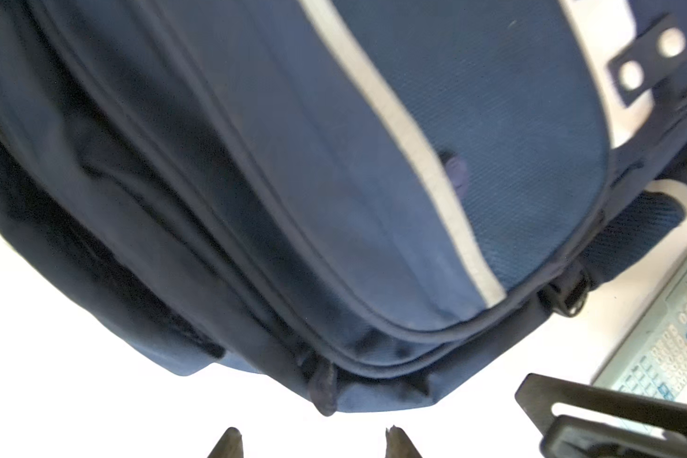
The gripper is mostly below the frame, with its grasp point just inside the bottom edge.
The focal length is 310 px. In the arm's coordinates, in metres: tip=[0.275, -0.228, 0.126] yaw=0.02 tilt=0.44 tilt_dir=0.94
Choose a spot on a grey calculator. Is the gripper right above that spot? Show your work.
Grey calculator: pixel (676, 322)
Where the gripper would land: (263, 329)
Offset right in the picture ~ 0.372 m
Offset up in the picture ~ -0.019 m (measured parallel to the ground, though from here the point appears above the landing spot)
Picture right, in the arm's axes = (cos(yaw), sin(yaw)) = (cos(0.02), sin(0.02)) = (1.000, 0.020)
Picture up, in the arm's axes = (-sin(yaw), cos(yaw)) = (-0.020, 1.000)
Move = offset right * picture right + offset up * picture up = 0.372 * (1.000, 0.020) + (-0.019) * (-0.020, 1.000) = (0.372, -0.012) m
Goal = tip + move = (0.275, -0.228) + (0.372, -0.012) = (0.647, -0.240) m
Length of the move = sqrt(0.372**2 + (-0.012)**2) = 0.372 m
Lined up (within 0.02 m)? 0.372 >= 0.02, so no
